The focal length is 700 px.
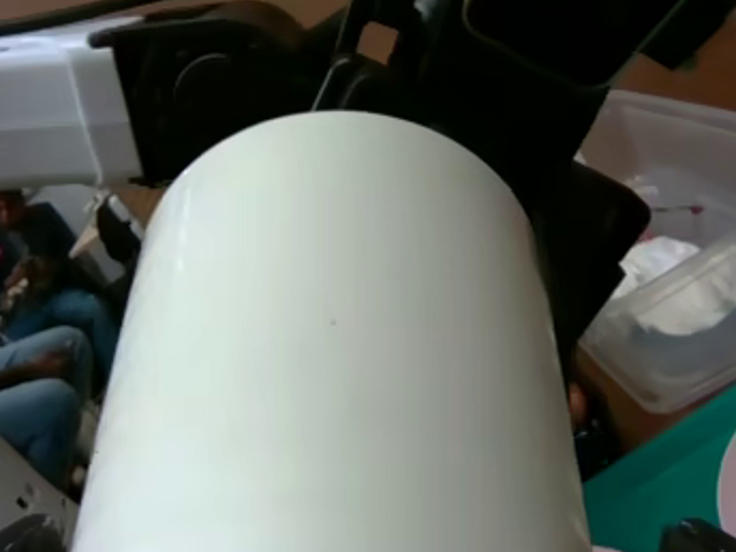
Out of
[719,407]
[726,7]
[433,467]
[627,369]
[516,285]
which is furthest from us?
[627,369]

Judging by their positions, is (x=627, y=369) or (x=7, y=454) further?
(x=627, y=369)

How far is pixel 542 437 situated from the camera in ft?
0.25

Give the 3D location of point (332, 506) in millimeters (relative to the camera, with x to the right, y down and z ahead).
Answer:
(-3, 21, 64)

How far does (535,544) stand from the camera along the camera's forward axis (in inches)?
2.65

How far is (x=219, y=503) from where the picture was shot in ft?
0.22

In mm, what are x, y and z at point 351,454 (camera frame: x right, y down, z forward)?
(-2, 17, 66)

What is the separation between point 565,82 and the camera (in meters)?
0.17

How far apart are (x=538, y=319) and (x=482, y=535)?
0.113 ft

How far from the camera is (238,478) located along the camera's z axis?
67 millimetres

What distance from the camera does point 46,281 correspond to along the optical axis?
10.090ft

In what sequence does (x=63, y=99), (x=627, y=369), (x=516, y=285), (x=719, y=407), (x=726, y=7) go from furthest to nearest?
(x=627, y=369) > (x=719, y=407) > (x=63, y=99) > (x=726, y=7) > (x=516, y=285)

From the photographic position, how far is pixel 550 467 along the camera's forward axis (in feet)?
0.25

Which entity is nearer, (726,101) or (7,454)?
(7,454)

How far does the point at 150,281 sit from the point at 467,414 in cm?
4.9

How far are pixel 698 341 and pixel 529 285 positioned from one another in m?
0.42

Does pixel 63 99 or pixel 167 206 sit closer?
pixel 167 206

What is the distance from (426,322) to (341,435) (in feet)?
0.06

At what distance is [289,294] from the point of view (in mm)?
78

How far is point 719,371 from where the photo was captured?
471mm

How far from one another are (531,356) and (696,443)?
0.41 m

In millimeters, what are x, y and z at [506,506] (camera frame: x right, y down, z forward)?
(13, 23, 67)

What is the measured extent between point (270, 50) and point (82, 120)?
0.241 ft
